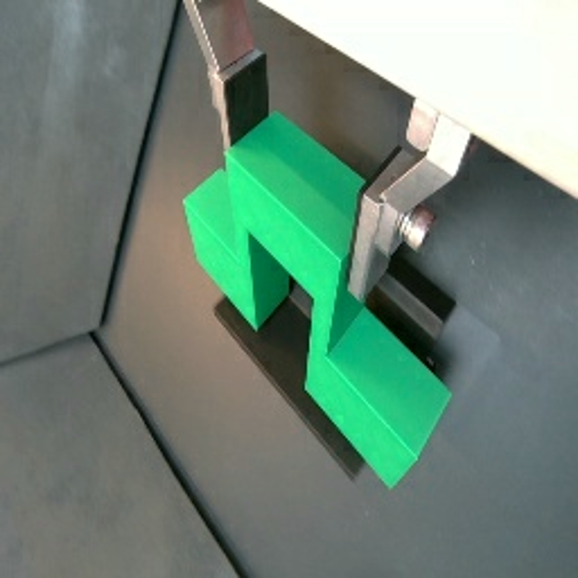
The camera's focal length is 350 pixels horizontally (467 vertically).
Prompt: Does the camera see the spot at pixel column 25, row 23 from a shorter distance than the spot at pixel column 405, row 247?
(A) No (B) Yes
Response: A

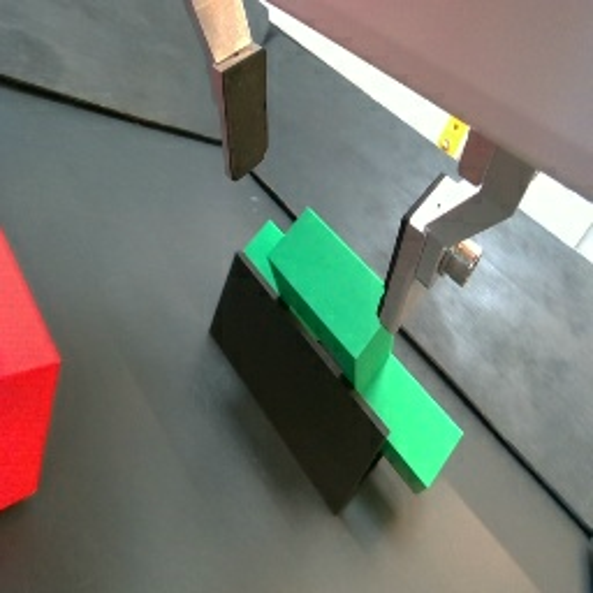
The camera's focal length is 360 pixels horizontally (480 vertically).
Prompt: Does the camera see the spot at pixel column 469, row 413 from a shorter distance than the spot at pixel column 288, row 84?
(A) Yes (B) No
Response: A

